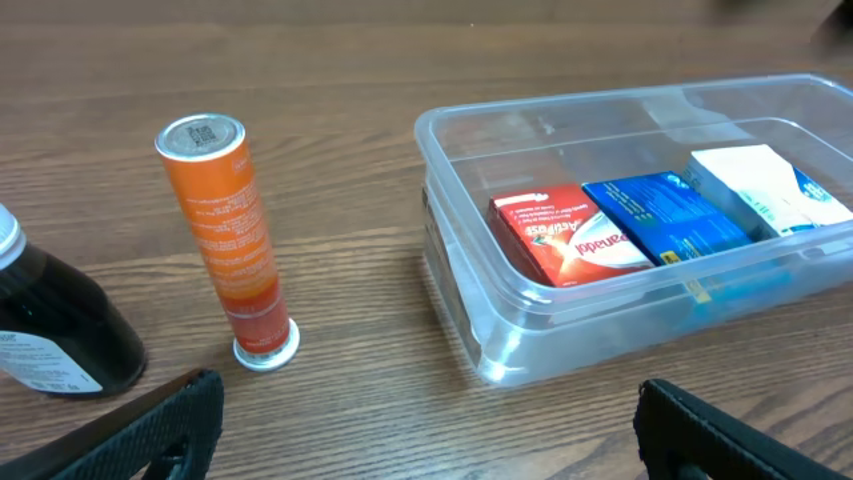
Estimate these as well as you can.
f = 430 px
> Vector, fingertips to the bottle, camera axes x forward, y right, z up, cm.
(8.4, -14.8, -1.2)
